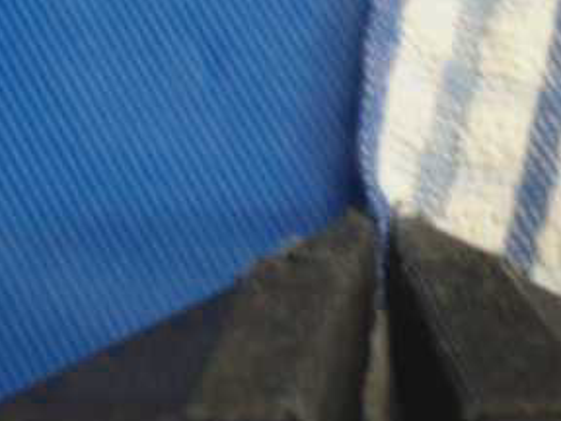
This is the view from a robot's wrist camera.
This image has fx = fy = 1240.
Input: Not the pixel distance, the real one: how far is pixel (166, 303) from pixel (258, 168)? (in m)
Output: approximately 0.022 m
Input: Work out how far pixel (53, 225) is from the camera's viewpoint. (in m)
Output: approximately 0.158 m
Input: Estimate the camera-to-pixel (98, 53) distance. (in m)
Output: approximately 0.163 m
